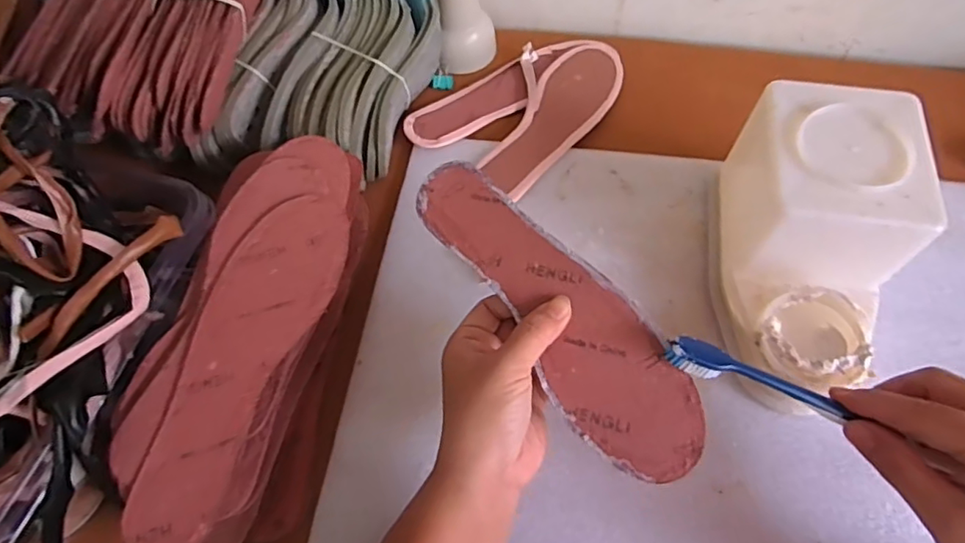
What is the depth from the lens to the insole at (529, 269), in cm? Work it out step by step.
Opposite edges: (440, 165), (688, 473)
Physical span parallel to the image plane ≈ 22.8 cm
Span in pixels = √((688 - 440)² + (473 - 165)²) = 395 px
Focal length ≈ 570 px
Depth = focal length · physical span / span in pixels = 570 · 22.8 / 395 = 32.9 cm
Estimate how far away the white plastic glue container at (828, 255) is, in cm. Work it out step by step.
Opposite edges: (824, 83), (824, 393)
Physical span parallel to the image plane ≈ 21.3 cm
Span in pixels = 393 - 83 = 310 px
Depth = focal length · physical span / span in pixels = 570 · 21.3 / 310 = 39.2 cm
